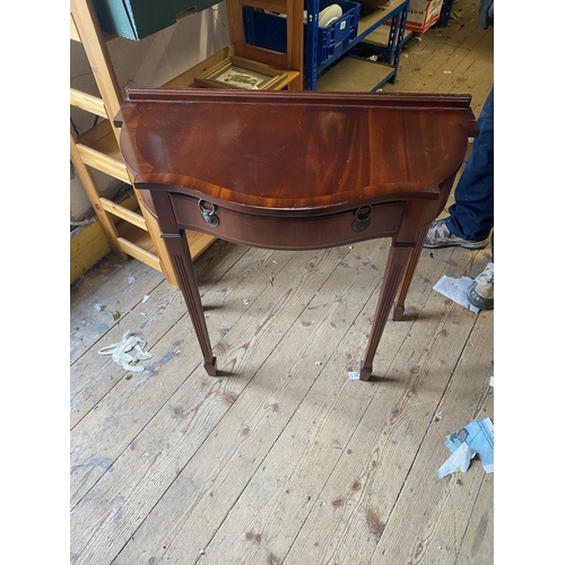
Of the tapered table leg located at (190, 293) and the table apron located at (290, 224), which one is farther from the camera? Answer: Between the table apron located at (290, 224) and the tapered table leg located at (190, 293), the one lying at greater depth is the tapered table leg.
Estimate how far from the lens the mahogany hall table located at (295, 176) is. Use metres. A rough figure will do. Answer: The z-distance from the camera to the mahogany hall table located at (295, 176) is 1.39 metres.
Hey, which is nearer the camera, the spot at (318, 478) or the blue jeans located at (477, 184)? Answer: Of the two, the spot at (318, 478) and the blue jeans located at (477, 184), the one nearest the camera is the spot at (318, 478).
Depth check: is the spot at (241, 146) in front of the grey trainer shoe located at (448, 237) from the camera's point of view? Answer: yes
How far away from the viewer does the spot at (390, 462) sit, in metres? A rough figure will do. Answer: The spot at (390, 462) sits 1.86 metres from the camera.
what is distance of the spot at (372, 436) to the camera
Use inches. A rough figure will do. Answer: Measured from the camera, the spot at (372, 436) is 75 inches away.
